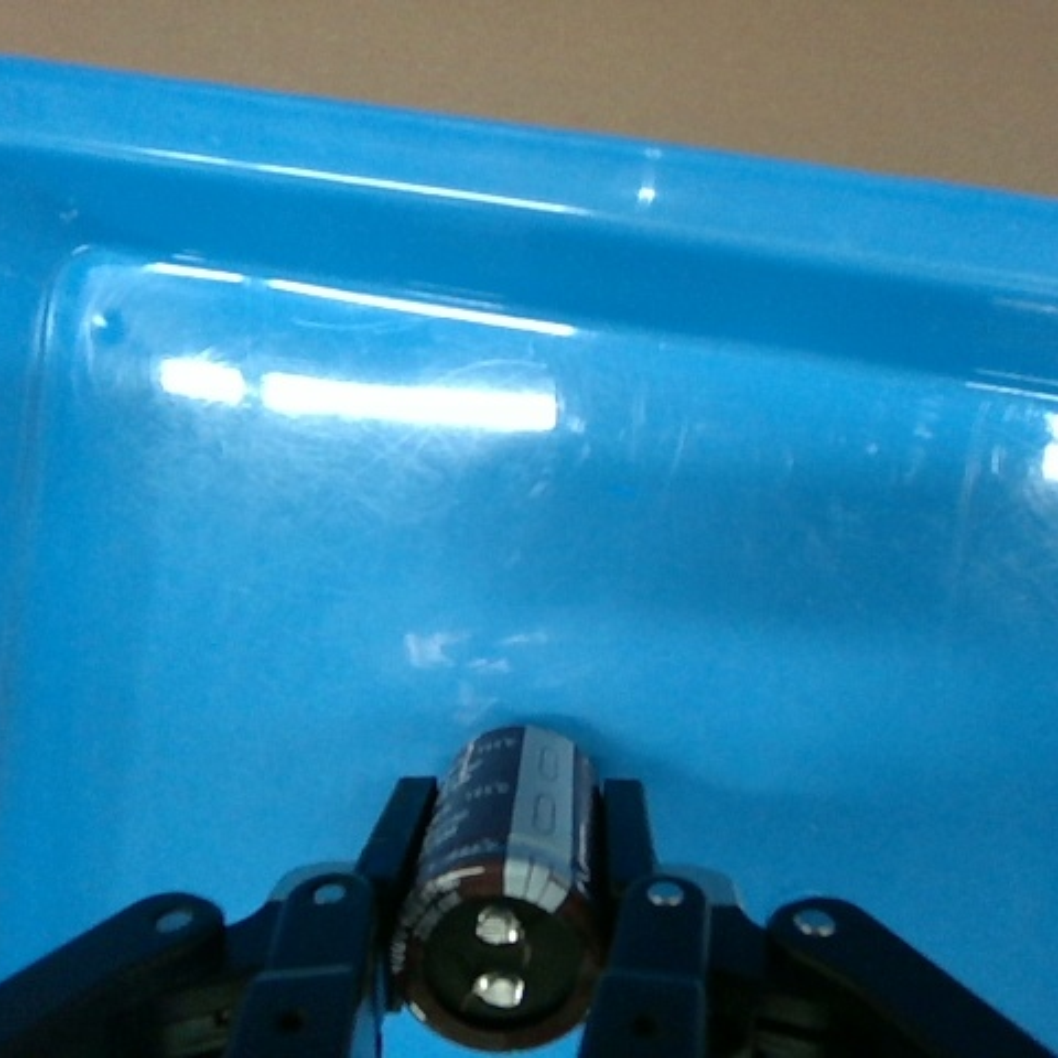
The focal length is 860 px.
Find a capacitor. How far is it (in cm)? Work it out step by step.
Pixel: (499, 942)
Endpoints: (419, 860), (598, 916)
Size in pixels = sqrt((598 - 419)**2 + (916 - 860)**2) = 188 px
Real size ~ 2.7 cm
Distance from the camera = focal length * real size / size in pixels = 860 * 2.7 / 188 = 12.4 cm
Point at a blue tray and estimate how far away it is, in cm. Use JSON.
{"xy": [311, 441], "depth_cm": 16.9}
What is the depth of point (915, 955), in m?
0.103
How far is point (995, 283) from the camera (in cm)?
13.1
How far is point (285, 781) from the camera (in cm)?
17.6
